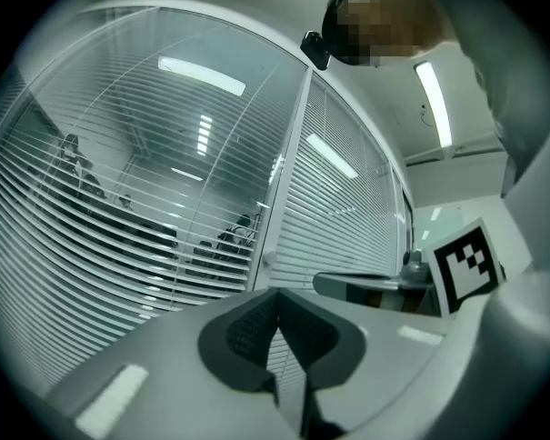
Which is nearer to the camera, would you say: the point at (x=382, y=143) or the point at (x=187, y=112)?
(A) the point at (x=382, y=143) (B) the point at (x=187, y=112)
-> B
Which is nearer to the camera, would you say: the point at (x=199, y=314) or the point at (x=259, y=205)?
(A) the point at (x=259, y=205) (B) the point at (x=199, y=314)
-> B
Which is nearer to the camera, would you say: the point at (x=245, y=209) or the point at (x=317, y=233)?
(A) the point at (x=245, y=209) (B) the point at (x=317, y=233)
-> A
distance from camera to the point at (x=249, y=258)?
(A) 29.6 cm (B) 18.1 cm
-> A
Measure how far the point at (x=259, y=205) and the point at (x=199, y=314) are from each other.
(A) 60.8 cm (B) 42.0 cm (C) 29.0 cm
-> C
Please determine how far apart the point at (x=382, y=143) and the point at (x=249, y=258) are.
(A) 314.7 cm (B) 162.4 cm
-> B
